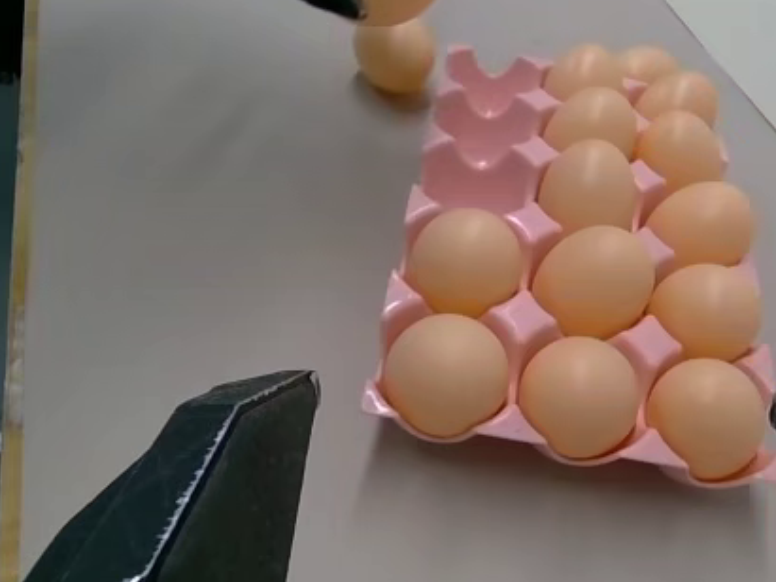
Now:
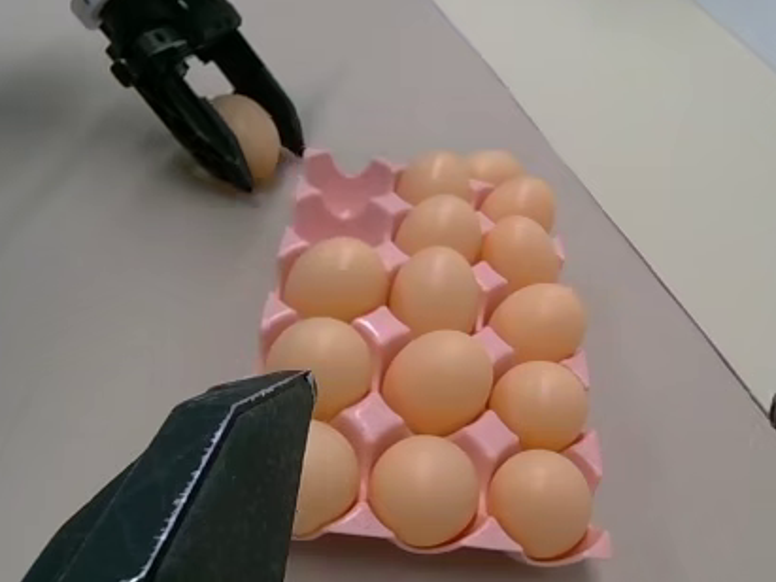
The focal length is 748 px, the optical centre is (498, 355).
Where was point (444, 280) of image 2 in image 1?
[599, 175]
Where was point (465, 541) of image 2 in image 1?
[623, 453]
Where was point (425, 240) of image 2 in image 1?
[577, 134]
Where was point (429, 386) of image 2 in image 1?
[584, 286]
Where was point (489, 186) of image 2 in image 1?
[643, 84]
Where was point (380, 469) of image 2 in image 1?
[530, 372]
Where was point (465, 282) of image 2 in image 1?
[621, 178]
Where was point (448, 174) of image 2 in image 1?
[599, 70]
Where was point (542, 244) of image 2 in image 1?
[706, 141]
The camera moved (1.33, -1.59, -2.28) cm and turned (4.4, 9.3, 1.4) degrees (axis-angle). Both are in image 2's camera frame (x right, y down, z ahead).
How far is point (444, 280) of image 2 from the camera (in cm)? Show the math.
Same point in image 1: (599, 175)
Lens distortion: small
With the camera's turn undone = (599, 175) rotated by (-4.4, -9.3, -1.4) degrees = (473, 235)
Parallax in y = 235 − 280 = -45 px
Pixels from centre = 235 − 355 = -120 px
Depth = (focal length × move down − pixels from centre × move ahead) / parallax = (748 × (-1.59) − (-120) × (-2.28)) / (-45) = (-1189.32 − 273.6) / (-45) = -1462.92 / (-45) = 32.5 cm
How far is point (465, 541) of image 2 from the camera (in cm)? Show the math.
Same point in image 1: (623, 453)
Lens distortion: small
With the camera's turn undone = (623, 453) rotated by (-4.4, -9.3, -1.4) degrees = (504, 509)
Parallax in x = 504 − 465 = 39 px
Pixels from centre = 504 − 498 = 6 px
Depth = (focal length × move right − pixels from centre × move ahead) / parallax = (748 × 1.33 − 6 × (-2.28)) / 39 = (994.84 − (-13.68)) / 39 = 1008.52 / 39 = 25.9 cm
